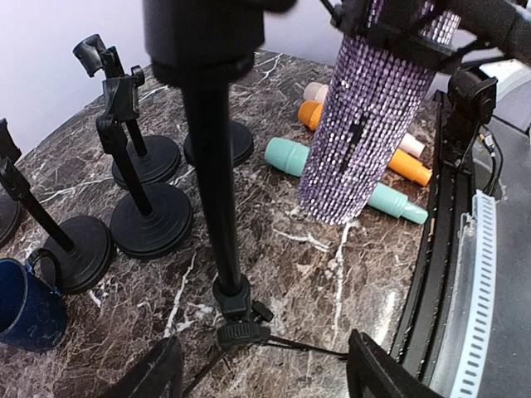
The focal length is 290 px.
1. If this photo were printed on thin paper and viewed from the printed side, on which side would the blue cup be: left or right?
left
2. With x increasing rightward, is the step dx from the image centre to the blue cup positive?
no
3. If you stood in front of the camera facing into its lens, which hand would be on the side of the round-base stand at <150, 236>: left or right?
right
